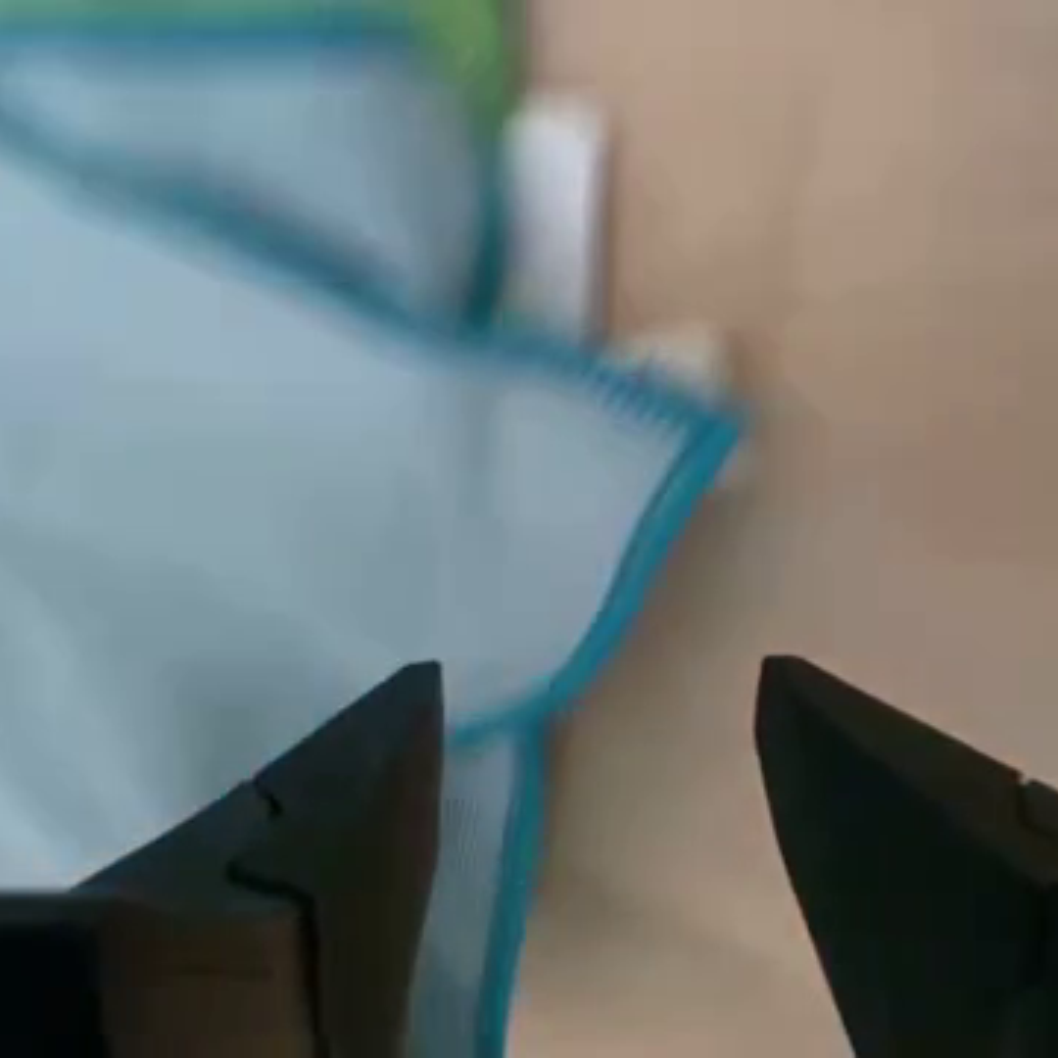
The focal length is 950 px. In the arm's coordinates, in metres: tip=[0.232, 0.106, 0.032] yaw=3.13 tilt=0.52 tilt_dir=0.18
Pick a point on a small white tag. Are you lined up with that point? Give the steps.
Small white tag: pixel (556, 177)
Going straight down, the gripper lands at: (721, 544)
Gap right in the image ≈ -0.031 m
Gap up in the image ≈ 0.052 m
Image right, in the arm's axes = (cos(yaw), sin(yaw)) = (cos(3.13), sin(3.13)) = (-1.000, 0.012)
Image up, in the arm's axes = (-sin(yaw), cos(yaw)) = (-0.012, -1.000)
Move = gap right × image right + gap up × image up = -0.031 × (-1.000, 0.012) + 0.052 × (-0.012, -1.000) = (0.030, -0.052) m
Goal = tip + move = (0.232, 0.106) + (0.030, -0.052) = (0.262, 0.054) m
Length of the move = √(0.030² + (-0.052)²) = 0.060 m
Lined up (within 0.02 m)? 0.060 ≥ 0.02, so no
